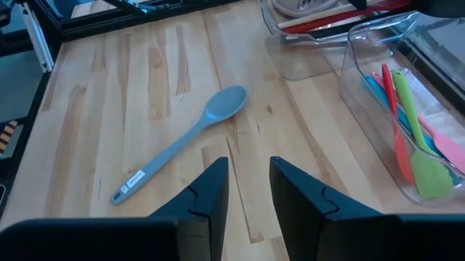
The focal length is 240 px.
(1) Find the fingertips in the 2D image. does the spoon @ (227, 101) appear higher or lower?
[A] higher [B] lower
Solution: A
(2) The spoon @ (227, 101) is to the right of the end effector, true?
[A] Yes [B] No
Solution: B
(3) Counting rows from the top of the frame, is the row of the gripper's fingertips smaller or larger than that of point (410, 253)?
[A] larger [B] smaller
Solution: B
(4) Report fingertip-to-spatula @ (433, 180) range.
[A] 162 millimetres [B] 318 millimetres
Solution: B
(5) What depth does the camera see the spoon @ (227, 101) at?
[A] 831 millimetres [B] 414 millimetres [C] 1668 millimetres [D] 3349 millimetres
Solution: B
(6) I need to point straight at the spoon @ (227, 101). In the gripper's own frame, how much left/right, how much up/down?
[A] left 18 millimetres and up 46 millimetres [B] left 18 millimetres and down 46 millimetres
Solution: B
